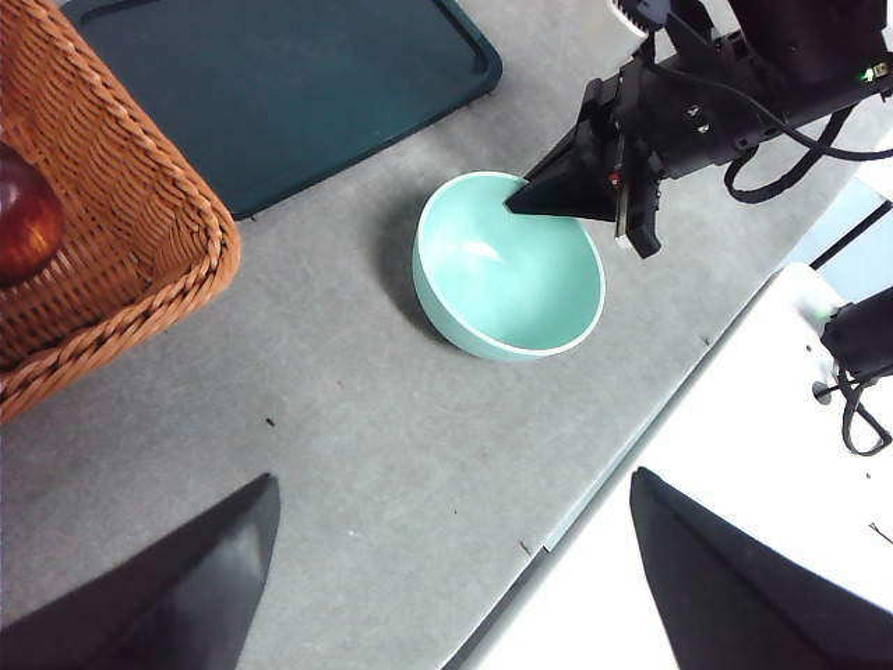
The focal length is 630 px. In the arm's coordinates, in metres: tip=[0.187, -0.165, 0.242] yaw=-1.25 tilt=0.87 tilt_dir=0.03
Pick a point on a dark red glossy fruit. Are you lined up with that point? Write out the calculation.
Dark red glossy fruit: pixel (21, 215)
Going straight down, the gripper lands at: (314, 592)
Gap right in the picture ~ -0.144 m
Gap up in the picture ~ 0.137 m
Picture right, in the arm's axes = (cos(yaw), sin(yaw)) = (cos(-1.25), sin(-1.25)) = (0.315, -0.949)
Picture up, in the arm's axes = (-sin(yaw), cos(yaw)) = (0.949, 0.315)
Move = gap right * picture right + gap up * picture up = -0.144 * (0.315, -0.949) + 0.137 * (0.949, 0.315) = (0.085, 0.180) m
Target = tip + move = (0.187, -0.165) + (0.085, 0.180) = (0.272, 0.015) m
Length of the move = sqrt(0.085**2 + 0.180**2) = 0.199 m
Lined up (within 0.02 m)? 0.199 >= 0.02, so no
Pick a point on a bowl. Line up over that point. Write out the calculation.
Bowl: pixel (509, 267)
Going straight down, the gripper lands at: (314, 592)
Gap right in the picture ~ 0.109 m
Gap up in the picture ~ 0.205 m
Picture right, in the arm's axes = (cos(yaw), sin(yaw)) = (cos(-1.25), sin(-1.25)) = (0.315, -0.949)
Picture up, in the arm's axes = (-sin(yaw), cos(yaw)) = (0.949, 0.315)
Move = gap right * picture right + gap up * picture up = 0.109 * (0.315, -0.949) + 0.205 * (0.949, 0.315) = (0.229, -0.039) m
Target = tip + move = (0.187, -0.165) + (0.229, -0.039) = (0.416, -0.204) m
Length of the move = sqrt(0.229**2 + (-0.039)**2) = 0.232 m
Already lined up (within 0.02 m)? 0.232 >= 0.02, so no
